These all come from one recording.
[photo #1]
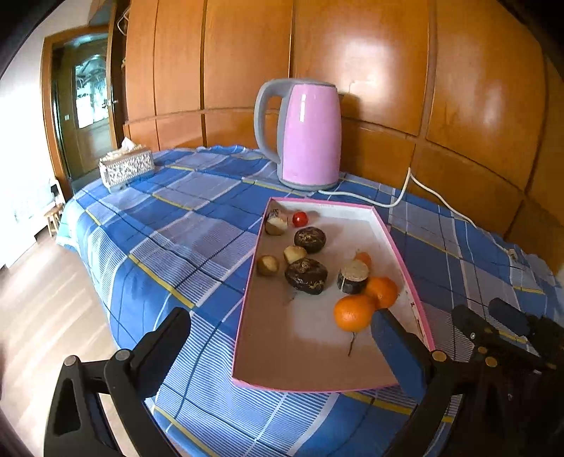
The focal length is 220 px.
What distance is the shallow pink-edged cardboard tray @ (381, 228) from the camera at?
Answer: about 310 millimeters
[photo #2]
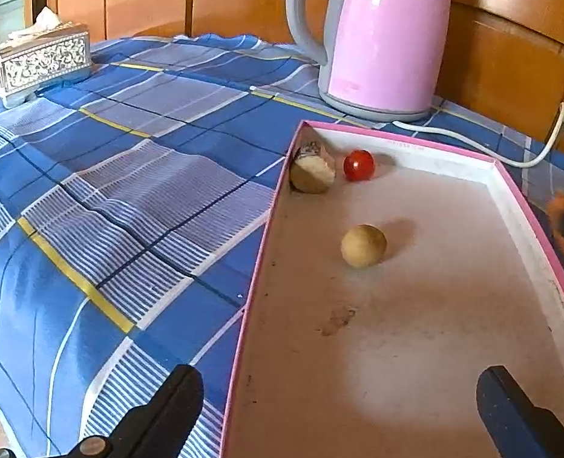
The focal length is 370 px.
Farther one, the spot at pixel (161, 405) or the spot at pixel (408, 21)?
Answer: the spot at pixel (408, 21)
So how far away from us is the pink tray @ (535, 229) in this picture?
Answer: about 222 millimeters
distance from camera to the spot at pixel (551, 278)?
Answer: about 192 millimeters
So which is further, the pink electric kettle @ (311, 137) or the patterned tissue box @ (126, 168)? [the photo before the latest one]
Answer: the patterned tissue box
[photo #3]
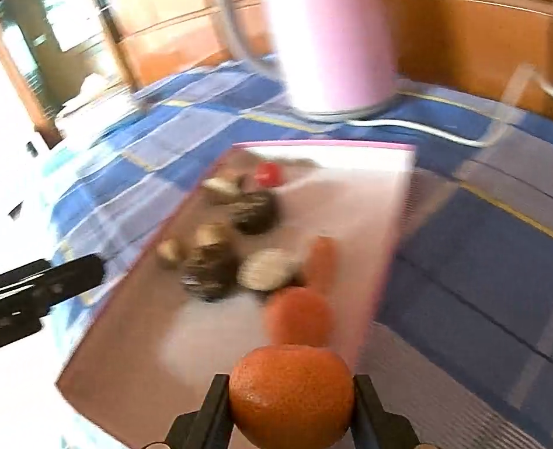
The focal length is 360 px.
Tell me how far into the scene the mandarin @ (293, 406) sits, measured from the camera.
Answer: about 89 millimeters
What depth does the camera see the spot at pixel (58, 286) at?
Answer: about 160 millimeters
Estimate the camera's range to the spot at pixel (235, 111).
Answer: about 549 millimeters
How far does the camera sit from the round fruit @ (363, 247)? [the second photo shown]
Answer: about 203 millimeters
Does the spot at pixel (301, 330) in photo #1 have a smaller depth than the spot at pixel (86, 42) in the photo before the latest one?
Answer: yes
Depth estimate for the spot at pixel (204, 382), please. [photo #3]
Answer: about 203 millimeters
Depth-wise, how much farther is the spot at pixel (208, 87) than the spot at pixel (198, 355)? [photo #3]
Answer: about 496 millimeters
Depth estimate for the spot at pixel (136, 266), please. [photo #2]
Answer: about 209 millimeters
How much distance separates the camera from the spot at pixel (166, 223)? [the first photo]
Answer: about 348 millimeters
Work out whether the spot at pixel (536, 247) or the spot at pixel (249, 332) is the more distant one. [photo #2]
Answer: the spot at pixel (536, 247)
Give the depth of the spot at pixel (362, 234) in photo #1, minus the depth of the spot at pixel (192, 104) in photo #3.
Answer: -322 millimeters
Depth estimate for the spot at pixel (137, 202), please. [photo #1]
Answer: about 421 millimeters
